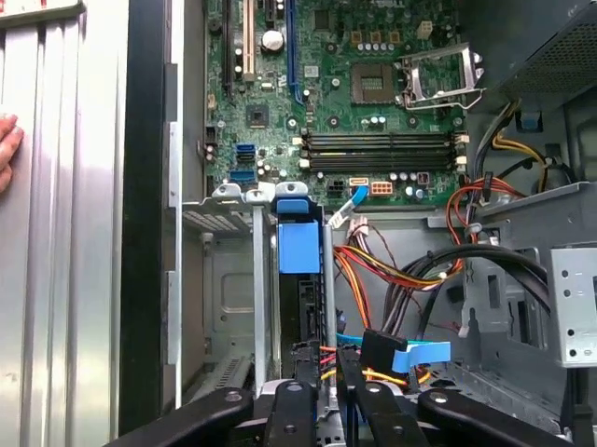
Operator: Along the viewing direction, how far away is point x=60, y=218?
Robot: 351 millimetres.
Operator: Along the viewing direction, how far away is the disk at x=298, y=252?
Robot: 195 millimetres.
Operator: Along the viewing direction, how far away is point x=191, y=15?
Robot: 316 millimetres.
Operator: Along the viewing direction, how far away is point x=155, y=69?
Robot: 187 millimetres.
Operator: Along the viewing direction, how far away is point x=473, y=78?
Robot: 334 millimetres.
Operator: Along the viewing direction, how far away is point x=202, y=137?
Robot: 341 millimetres.
